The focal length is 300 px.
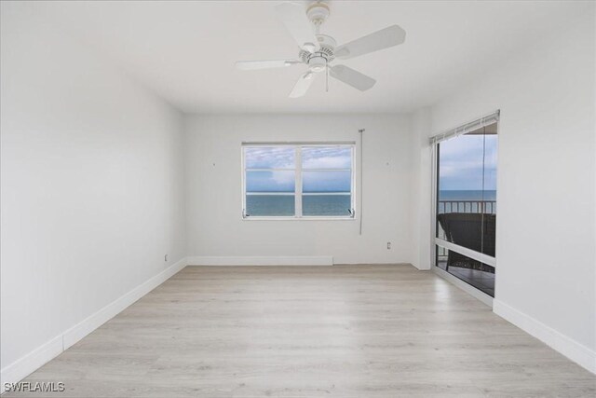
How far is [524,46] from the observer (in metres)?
2.57

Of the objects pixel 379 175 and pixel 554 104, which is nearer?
pixel 554 104

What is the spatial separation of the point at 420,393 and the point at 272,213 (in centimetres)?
356

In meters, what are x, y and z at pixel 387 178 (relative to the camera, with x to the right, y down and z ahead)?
(1.49, -0.34, 4.96)

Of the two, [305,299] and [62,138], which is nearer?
[62,138]

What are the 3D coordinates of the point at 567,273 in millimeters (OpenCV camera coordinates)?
(2005, 554, 2227)

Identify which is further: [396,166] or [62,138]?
[396,166]

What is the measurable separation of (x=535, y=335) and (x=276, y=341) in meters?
2.16

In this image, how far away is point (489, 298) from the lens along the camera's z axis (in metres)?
3.18

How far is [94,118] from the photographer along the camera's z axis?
2689 mm

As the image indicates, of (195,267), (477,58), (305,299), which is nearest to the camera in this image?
(477,58)

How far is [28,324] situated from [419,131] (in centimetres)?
486

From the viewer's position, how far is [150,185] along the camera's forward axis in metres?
3.76

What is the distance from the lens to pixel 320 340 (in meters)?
2.46

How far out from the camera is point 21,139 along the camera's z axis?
196cm

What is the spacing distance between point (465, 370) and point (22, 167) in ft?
10.7

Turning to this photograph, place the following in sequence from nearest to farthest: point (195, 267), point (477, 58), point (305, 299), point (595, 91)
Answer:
point (595, 91) → point (477, 58) → point (305, 299) → point (195, 267)

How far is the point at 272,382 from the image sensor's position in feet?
6.36

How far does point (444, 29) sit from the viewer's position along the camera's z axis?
2.32 meters

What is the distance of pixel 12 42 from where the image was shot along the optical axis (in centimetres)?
191

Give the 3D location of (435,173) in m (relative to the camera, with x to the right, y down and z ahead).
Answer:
(2.07, -0.38, 4.51)

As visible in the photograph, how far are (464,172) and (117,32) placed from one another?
155 inches

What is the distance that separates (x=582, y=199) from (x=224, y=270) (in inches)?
165
